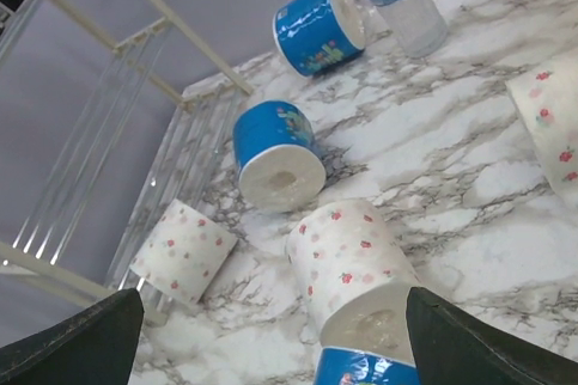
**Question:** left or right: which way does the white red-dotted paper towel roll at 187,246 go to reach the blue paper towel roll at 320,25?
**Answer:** Right

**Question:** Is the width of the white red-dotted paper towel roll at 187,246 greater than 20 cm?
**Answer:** No

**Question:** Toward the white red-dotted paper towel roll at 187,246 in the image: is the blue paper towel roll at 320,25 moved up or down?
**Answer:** Down

